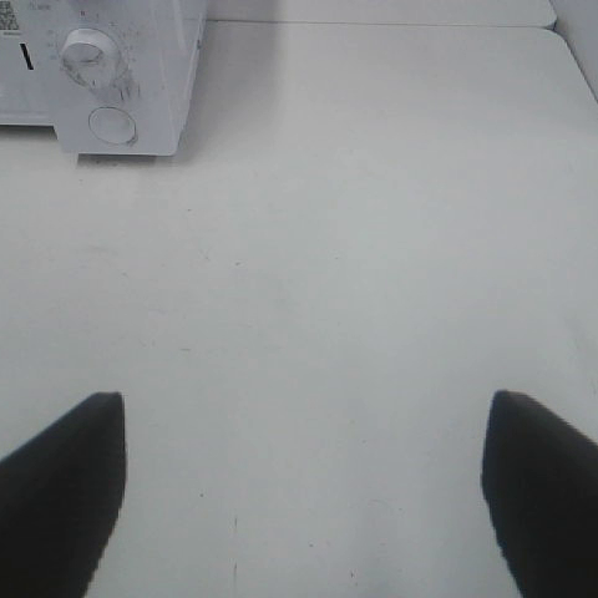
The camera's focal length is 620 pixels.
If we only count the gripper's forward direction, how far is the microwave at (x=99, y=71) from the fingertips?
35.5 cm more.
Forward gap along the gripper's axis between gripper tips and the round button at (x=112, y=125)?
39.7 cm or so.
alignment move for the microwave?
13.6 cm left and 4.9 cm up, then it's aligned.
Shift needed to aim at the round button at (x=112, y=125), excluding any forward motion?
That's 14.3 cm left and 0.7 cm up.
